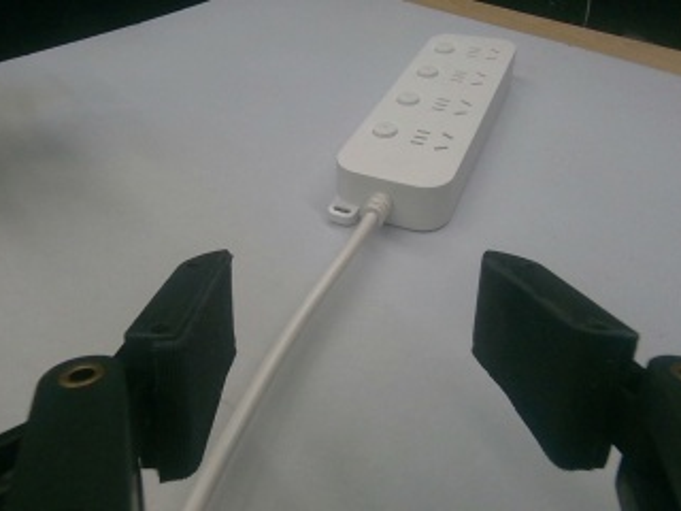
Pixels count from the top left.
**Question:** Does pixel (569, 245) or pixel (296, 137) sit farther from the camera?
**Answer:** pixel (296, 137)

**Question:** So is the white power strip near (428, 109) further from the camera than 0.21 meters, would you say? True or false?
**Answer:** True.

**Question:** Report the depth value at pixel (228, 390). [m] Digits only.
**Answer:** 0.197

**Question:** Depth estimate for pixel (186, 41), please. [m] Digits only.
**Answer:** 0.478

**Question:** I'd like the distance from the camera to pixel (554, 409). [m] Digits only.
**Answer:** 0.077

**Question:** What's the camera's distance to pixel (173, 258)? [m] Digits only.
**Answer:** 0.253

